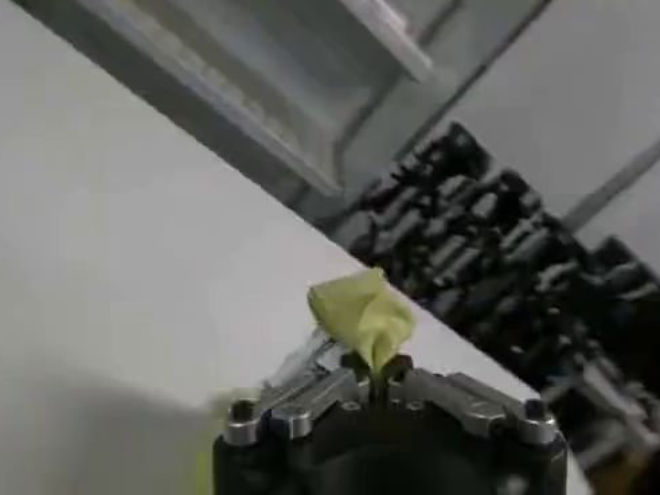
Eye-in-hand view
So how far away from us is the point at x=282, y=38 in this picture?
50.4 inches from the camera.

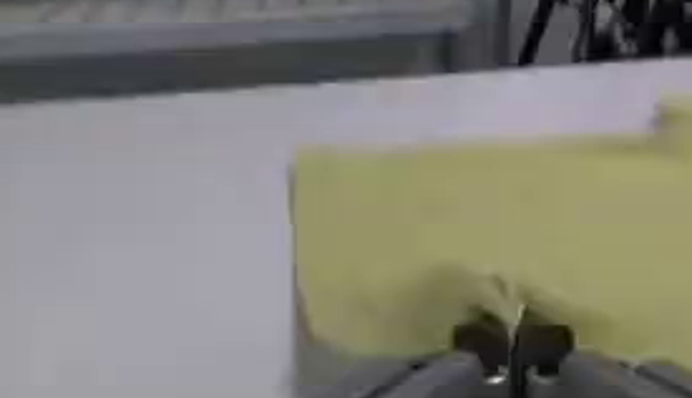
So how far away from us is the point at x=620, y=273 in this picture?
16.2 inches from the camera.

